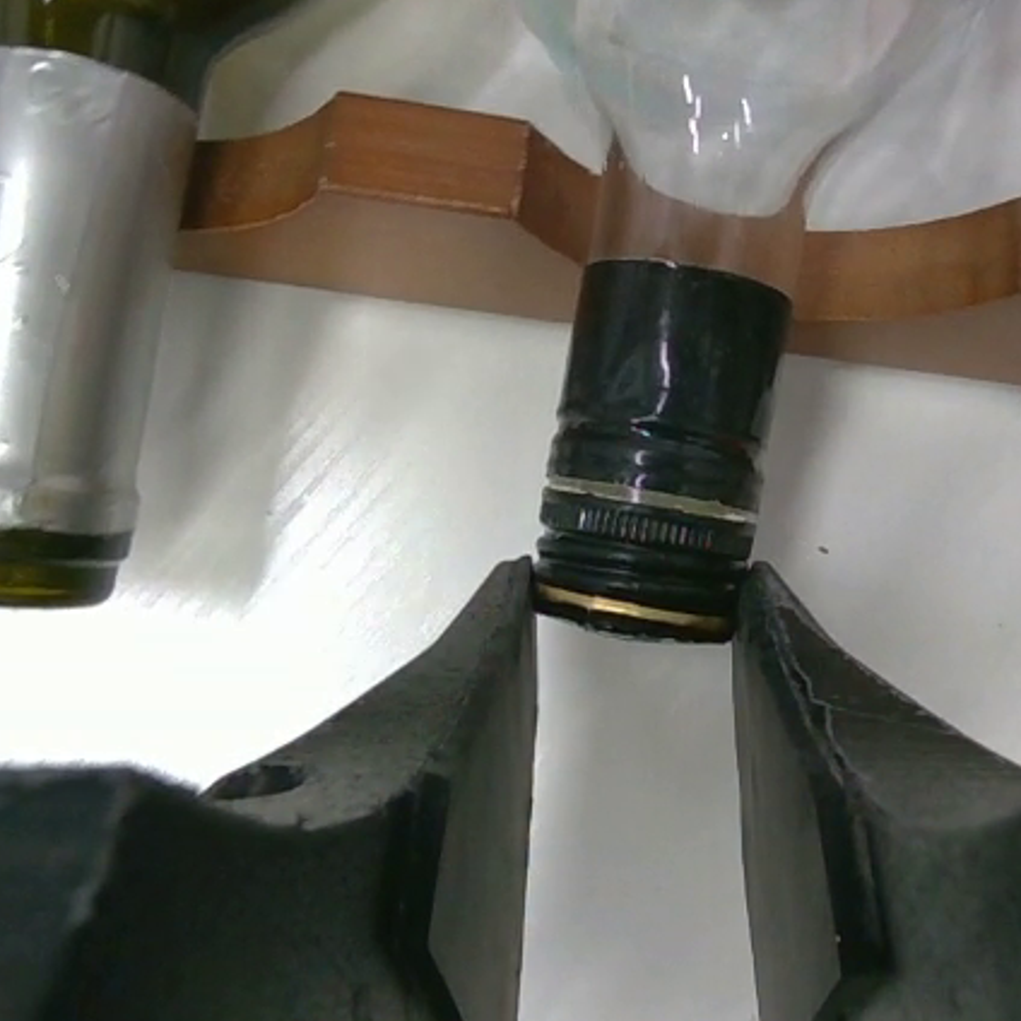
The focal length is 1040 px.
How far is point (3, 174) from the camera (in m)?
0.127
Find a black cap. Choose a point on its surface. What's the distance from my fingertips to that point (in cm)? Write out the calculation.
Where the fingertips would meet: at (638, 581), depth ≈ 15.0 cm
Black cap: at (680, 333), depth ≈ 13.5 cm
Ahead = object depth − fingertip depth = 13.5 − 15.0 = -1.5 cm
Right of the fingertips ≈ 0.6 cm
Down from the fingertips ≈ -3.4 cm
Straight-line distance = √(ahead² + right² + down²) = √((-1.5)² + 0.6² + (-3.4)²) = 3.8 cm
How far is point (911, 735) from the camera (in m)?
0.085
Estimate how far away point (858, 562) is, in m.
0.180
